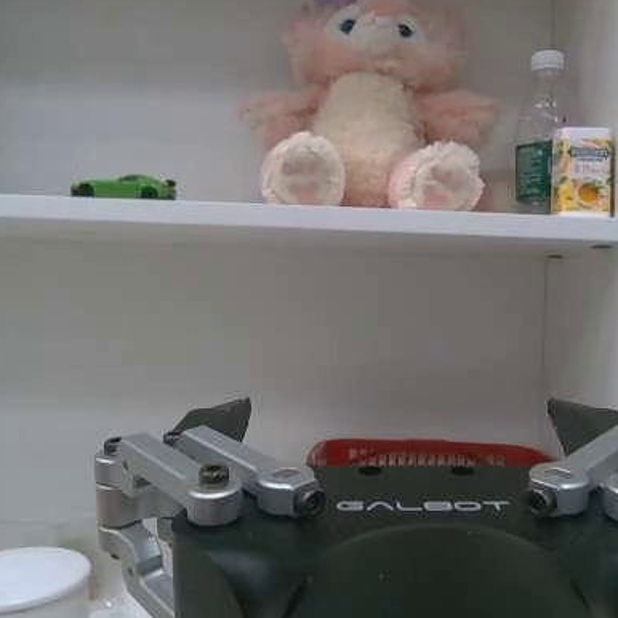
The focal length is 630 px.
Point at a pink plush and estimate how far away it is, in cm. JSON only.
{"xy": [370, 101], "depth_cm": 59.5}
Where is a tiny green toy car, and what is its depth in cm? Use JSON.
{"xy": [120, 188], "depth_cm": 50.4}
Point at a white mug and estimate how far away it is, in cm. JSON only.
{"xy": [20, 593], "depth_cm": 36.1}
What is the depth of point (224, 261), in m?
0.72
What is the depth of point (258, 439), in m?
0.71
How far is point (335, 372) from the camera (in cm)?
71.3
